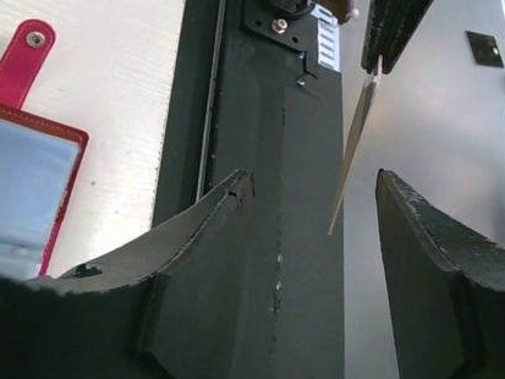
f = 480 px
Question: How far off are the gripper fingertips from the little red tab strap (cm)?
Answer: 22.8 centimetres

